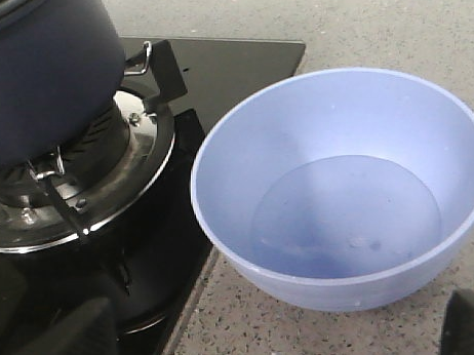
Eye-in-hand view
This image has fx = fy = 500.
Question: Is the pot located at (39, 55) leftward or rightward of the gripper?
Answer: left

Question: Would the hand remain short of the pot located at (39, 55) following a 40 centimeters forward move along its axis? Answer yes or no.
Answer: no

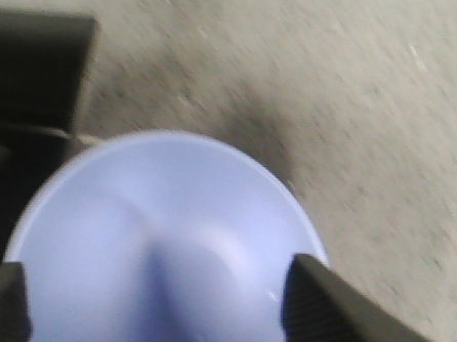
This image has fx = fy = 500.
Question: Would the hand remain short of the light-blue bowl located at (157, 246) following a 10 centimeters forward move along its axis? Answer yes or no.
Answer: yes

